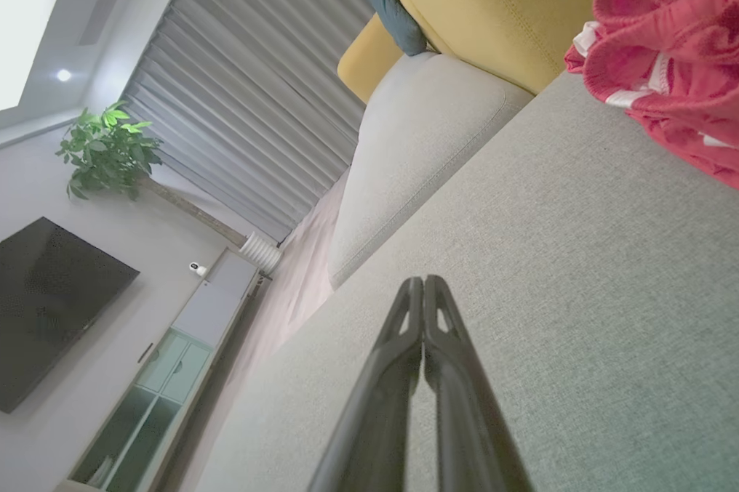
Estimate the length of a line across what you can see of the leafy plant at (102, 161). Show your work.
True size ~ 79.9 cm
Endpoints: (75, 196), (136, 120)
Size in pixels = sqrt((136 - 75)**2 + (196 - 120)**2) = 97 px
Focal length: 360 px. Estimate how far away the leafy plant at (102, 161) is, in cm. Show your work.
Distance = focal length * true size / size in pixels = 360 * 79.9 / 97 = 296.5 cm
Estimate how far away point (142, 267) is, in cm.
281.1
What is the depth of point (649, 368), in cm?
15.9
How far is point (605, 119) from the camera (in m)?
0.274
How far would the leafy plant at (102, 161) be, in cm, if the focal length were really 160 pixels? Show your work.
Distance = focal length * true size / size in pixels = 160 * 79.9 / 97 = 131.8 cm
